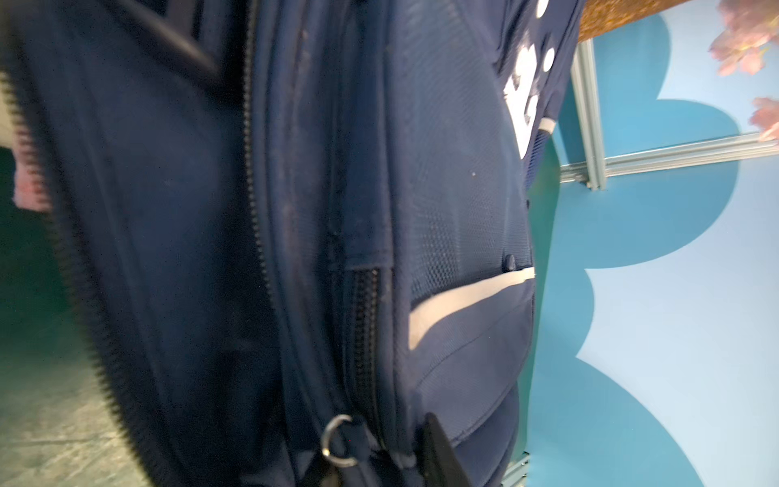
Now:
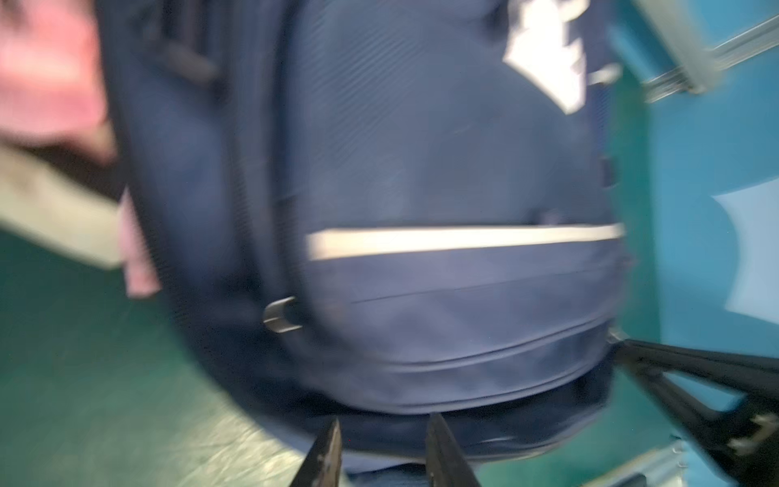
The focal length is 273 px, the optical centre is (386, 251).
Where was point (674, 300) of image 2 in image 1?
[546, 343]
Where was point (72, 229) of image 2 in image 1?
out of view
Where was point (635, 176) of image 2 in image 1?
[541, 237]
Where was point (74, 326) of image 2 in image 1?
out of view
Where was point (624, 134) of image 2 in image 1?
[542, 200]
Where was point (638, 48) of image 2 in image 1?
[564, 137]
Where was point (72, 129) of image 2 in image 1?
out of view
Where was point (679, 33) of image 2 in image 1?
[592, 138]
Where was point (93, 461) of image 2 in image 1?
out of view
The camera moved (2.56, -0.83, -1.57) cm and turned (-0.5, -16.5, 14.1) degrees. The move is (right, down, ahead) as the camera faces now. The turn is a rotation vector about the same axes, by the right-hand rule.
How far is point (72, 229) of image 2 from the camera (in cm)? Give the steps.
Match in image 1: out of view, so can't triangulate
Estimated depth ~ 11.2 cm
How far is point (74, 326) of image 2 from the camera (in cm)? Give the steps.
Match in image 1: out of view, so can't triangulate
Estimated depth ~ 13.3 cm
